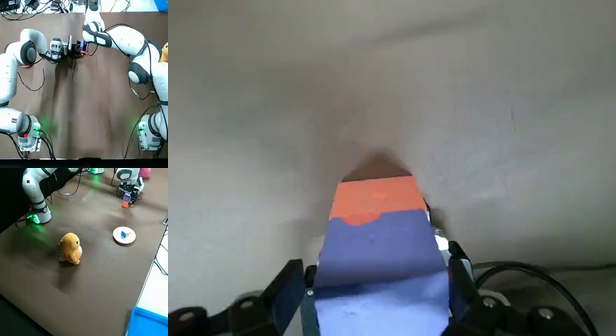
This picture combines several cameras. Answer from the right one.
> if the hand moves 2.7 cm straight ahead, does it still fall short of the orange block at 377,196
yes
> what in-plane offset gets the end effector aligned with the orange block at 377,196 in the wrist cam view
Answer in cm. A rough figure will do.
0 cm to the left and 3 cm up
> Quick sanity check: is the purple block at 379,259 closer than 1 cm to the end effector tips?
no
